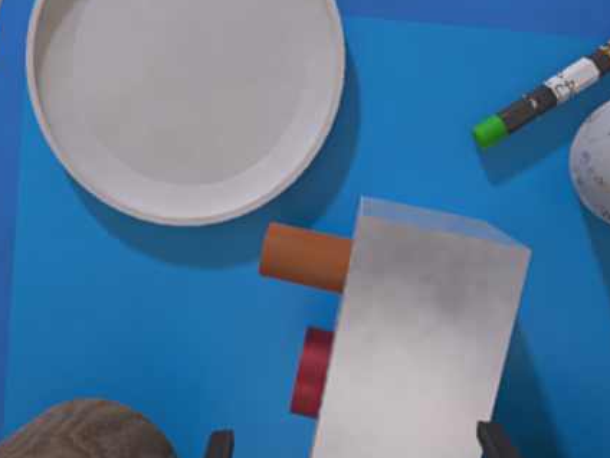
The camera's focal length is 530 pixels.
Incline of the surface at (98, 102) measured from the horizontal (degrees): 0
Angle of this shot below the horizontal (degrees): 79
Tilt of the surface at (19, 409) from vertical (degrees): 90
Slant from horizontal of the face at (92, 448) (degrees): 87
